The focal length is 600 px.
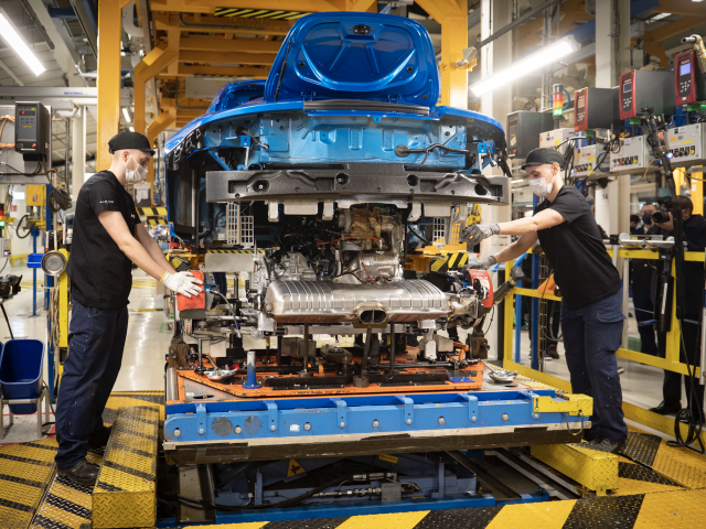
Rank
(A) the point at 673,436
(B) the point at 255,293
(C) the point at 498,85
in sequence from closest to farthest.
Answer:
(B) the point at 255,293 < (A) the point at 673,436 < (C) the point at 498,85

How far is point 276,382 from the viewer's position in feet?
9.88

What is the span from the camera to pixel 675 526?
2.47 metres

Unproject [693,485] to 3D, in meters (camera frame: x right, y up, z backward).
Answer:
(1.72, -1.12, -3.02)

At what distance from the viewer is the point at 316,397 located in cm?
285

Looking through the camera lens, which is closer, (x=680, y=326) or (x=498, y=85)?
(x=680, y=326)

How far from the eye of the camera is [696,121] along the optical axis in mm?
4479

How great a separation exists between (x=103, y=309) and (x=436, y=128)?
192 cm

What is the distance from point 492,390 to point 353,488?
85cm

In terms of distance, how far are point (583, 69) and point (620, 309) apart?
12403 millimetres

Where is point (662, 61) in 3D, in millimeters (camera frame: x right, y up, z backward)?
(6362, 4185, -12313)

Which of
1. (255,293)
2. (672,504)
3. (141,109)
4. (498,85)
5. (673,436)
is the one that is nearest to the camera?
(672,504)

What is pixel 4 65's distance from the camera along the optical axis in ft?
45.6

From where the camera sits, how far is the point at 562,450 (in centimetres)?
319

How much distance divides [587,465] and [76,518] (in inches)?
91.9

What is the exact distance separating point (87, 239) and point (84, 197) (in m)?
0.21

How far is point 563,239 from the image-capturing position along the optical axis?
348cm

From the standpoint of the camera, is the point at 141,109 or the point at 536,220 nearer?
the point at 536,220

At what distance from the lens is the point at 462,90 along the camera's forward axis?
5.84 metres

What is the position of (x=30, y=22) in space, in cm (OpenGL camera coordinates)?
(-620, 465, -1155)

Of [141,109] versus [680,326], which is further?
[141,109]

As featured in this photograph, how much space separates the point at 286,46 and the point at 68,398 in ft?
6.74

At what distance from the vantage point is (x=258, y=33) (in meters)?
7.36
